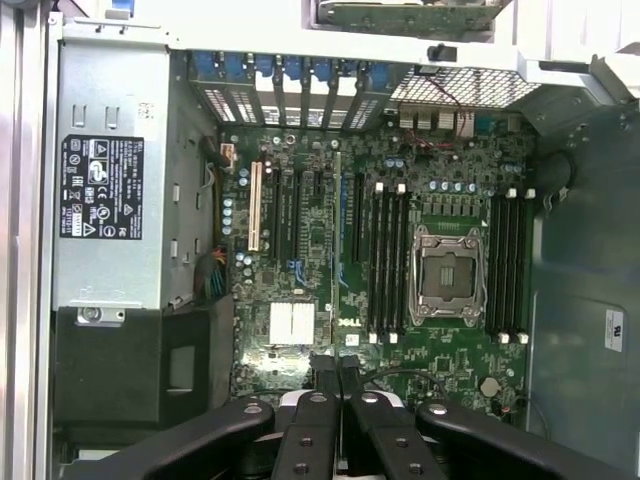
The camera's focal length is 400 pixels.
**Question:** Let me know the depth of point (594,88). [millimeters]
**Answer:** 274 millimeters.

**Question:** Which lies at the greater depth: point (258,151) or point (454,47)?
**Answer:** Point (258,151).

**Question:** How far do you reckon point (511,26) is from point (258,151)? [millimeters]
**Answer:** 310 millimeters.

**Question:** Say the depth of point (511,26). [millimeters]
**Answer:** 427 millimeters.

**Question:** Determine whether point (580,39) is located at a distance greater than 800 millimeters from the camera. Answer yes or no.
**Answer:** No.

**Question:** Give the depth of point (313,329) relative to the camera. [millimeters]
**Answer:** 398 millimeters.

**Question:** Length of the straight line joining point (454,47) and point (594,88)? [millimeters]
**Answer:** 110 millimeters.

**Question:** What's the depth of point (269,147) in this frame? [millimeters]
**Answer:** 395 millimeters.

